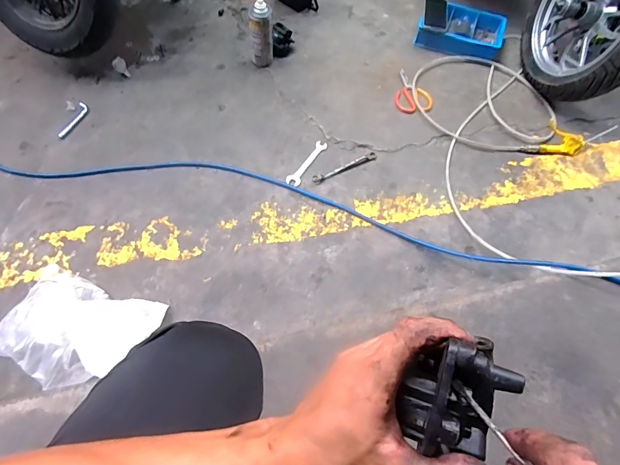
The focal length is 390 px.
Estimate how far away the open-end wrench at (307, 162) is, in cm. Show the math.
Edge pixels: (325, 142), (289, 184)
True size across the view ≈ 14.6 cm
Size in the image = √((325 − 289)² + (184 − 142)²) = 55 px
Depth = focal length × true size ÷ size in the image = 390 × 14.6 ÷ 55 = 103.5 cm
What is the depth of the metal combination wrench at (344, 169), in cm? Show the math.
Edge pixels: (312, 181), (375, 154)
True size across the view ≈ 18.0 cm
Size in the image = √((375 − 312)² + (181 − 154)²) = 69 px
Depth = focal length × true size ÷ size in the image = 390 × 18.0 ÷ 69 = 101.7 cm
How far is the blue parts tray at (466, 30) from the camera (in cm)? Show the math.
Edge pixels: (419, 20), (503, 41)
True size across the view ≈ 27.2 cm
Size in the image = √((503 − 419)² + (41 − 20)²) = 87 px
Depth = focal length × true size ÷ size in the image = 390 × 27.2 ÷ 87 = 121.9 cm
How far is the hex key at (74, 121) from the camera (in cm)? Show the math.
Edge pixels: (86, 104), (62, 139)
True size across the view ≈ 11.3 cm
Size in the image = √((86 − 62)² + (139 − 104)²) = 42 px
Depth = focal length × true size ÷ size in the image = 390 × 11.3 ÷ 42 = 104.9 cm
